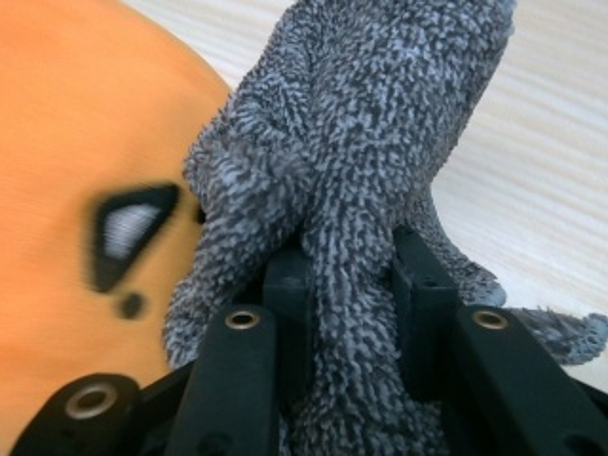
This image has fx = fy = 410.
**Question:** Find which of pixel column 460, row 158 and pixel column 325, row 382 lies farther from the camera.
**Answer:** pixel column 460, row 158

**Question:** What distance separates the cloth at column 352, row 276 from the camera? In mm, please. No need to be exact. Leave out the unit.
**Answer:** 81

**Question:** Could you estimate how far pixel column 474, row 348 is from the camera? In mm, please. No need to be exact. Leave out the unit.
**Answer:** 62

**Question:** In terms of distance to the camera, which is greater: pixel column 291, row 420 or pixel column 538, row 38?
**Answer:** pixel column 538, row 38

